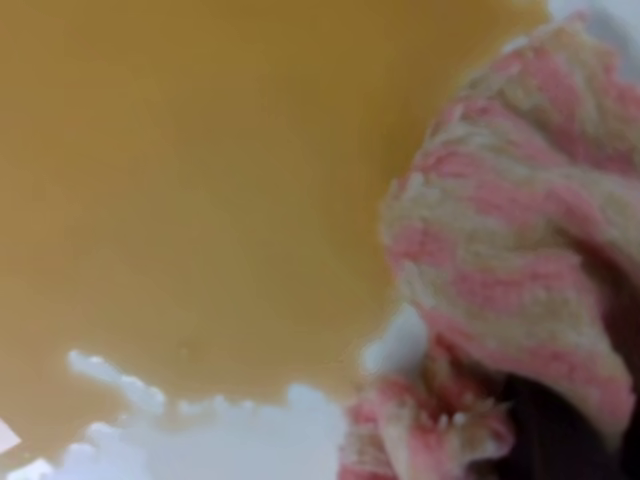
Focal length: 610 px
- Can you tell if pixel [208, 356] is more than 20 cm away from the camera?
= No
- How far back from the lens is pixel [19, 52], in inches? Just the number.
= 5
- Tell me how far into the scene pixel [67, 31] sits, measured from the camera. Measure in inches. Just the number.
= 5
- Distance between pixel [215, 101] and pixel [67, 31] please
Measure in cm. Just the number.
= 3
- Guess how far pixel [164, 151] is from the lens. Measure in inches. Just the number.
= 5
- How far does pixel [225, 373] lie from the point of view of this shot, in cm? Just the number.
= 15
